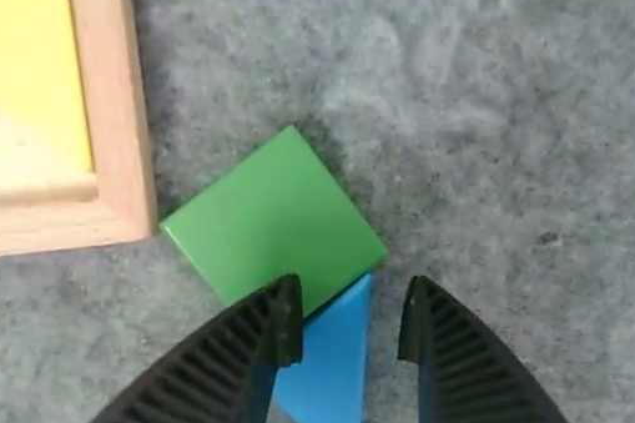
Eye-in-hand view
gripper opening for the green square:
3 cm
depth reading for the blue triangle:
13 cm
